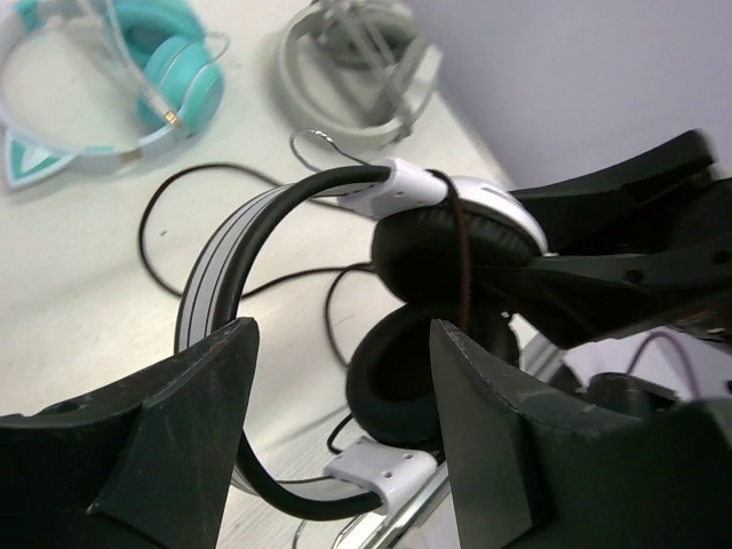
Question: Tell me whether the headband near (34, 157) is left or right of the end effector.
Answer: left

Question: How far across, left or right, is the headphones near (164, 34) from the jaws (mm)? Positive means left.
Answer: +174

Question: Is the headband near (34, 157) beyond where the jaws end up after a 100 mm advance along their pointing direction? Return a boolean.
Answer: True

Question: would 700 mm of forward travel leave the gripper short of the headphones near (164, 34)
Return a boolean.
Answer: False

